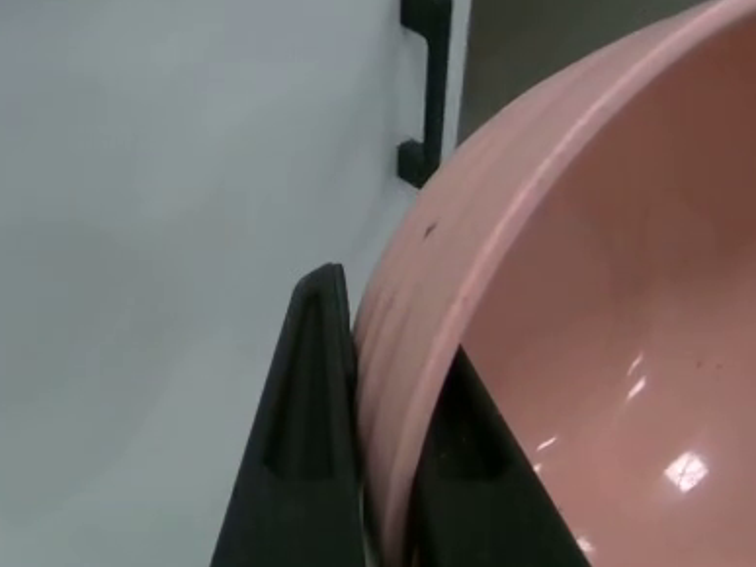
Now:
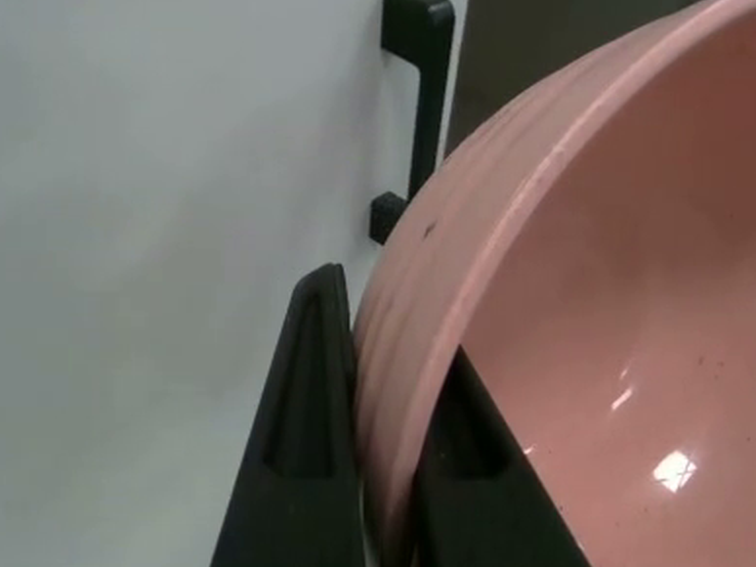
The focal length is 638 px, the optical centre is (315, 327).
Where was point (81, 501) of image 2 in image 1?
[153, 377]
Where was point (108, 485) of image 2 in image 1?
[173, 368]
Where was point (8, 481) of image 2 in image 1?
[104, 351]
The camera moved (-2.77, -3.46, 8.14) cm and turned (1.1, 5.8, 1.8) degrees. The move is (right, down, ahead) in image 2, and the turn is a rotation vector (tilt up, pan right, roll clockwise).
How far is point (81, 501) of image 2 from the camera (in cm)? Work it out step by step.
Same point in image 1: (153, 377)
Lens distortion: small
Corrected for the turn = (153, 377) rotated by (-1.1, -5.8, -1.8) degrees = (84, 397)
Parallax in y = 397 - 501 = -104 px
Pixels from centre = 397 - 327 = 70 px
Depth = (focal length * move down - pixels from centre * move ahead) / parallax = (638 * (-3.46) - 70 * 8.14) / (-104) = (-2207.48 - 569.8) / (-104) = -2777.28 / (-104) = 26.7 cm
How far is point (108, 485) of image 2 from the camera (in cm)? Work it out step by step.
Same point in image 1: (173, 368)
Lens distortion: small
Corrected for the turn = (173, 368) rotated by (-1.1, -5.8, -1.8) degrees = (105, 387)
Parallax in y = 387 - 485 = -98 px
Pixels from centre = 387 - 327 = 60 px
Depth = (focal length * move down - pixels from centre * move ahead) / parallax = (638 * (-3.46) - 60 * 8.14) / (-98) = (-2207.48 - 488.4) / (-98) = -2695.88 / (-98) = 27.5 cm
